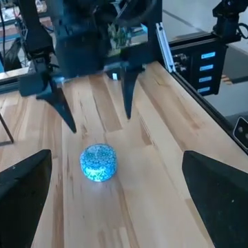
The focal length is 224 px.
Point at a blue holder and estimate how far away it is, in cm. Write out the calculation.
Position in the image: (98, 163)
Endpoints: (96, 144), (101, 181)
Size in pixels = √((101 − 96)² + (181 − 144)²) = 37 px
Physical size ≈ 6.6 cm
Distance from the camera = focal length × physical size / size in pixels = 224 × 6.6 / 37 = 40.0 cm
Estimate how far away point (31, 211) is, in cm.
8.3
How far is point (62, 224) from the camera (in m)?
0.335
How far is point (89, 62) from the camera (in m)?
0.253
